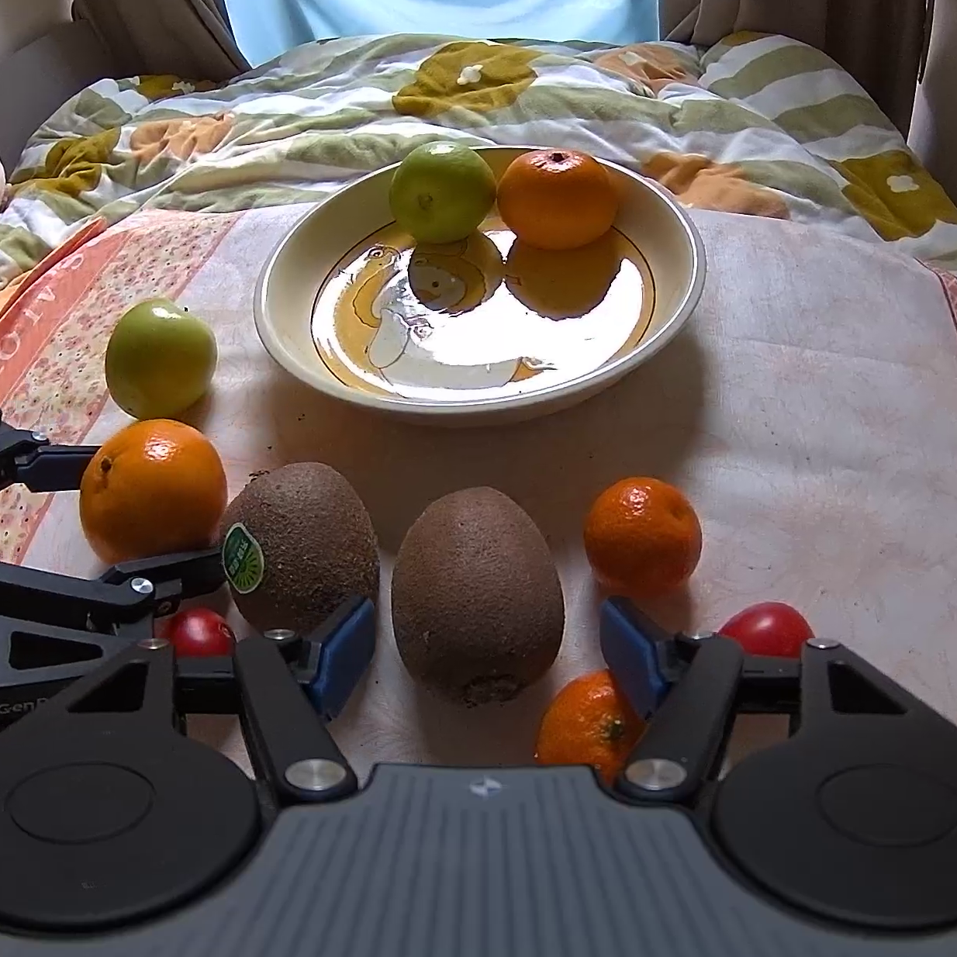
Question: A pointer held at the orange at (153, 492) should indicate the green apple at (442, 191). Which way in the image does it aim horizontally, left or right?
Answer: Right

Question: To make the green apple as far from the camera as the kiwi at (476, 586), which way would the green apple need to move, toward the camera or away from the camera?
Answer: Toward the camera

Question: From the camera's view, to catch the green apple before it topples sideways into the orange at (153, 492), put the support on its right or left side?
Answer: Left

